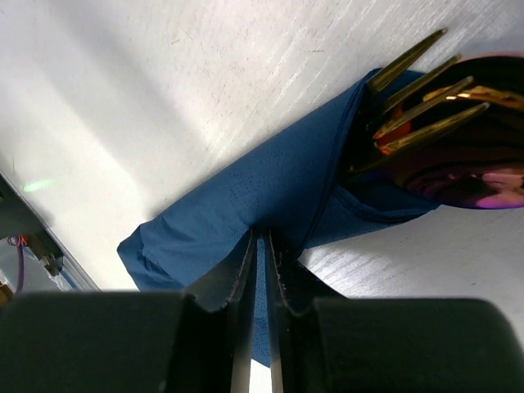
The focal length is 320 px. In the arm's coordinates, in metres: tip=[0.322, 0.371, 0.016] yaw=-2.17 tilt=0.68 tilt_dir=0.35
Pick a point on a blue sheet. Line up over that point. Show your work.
Blue sheet: pixel (282, 188)
Going straight down, the gripper lands at: (261, 235)
Offset right in the image: about 0.007 m
Offset up in the image: about 0.025 m
Image right, in the arm's axes = (cos(yaw), sin(yaw)) = (cos(-2.17), sin(-2.17)) = (-0.564, -0.826)
Image up, in the arm's axes = (-sin(yaw), cos(yaw)) = (0.826, -0.564)
Move = offset right * image right + offset up * image up = 0.007 * (-0.564, -0.826) + 0.025 * (0.826, -0.564) = (0.017, -0.020) m
Target = tip + move = (0.322, 0.371) + (0.017, -0.020) = (0.339, 0.351) m
Distance to move = sqrt(0.017^2 + (-0.020)^2) = 0.026 m
Already lined up (within 0.02 m)? 0.026 >= 0.02, so no
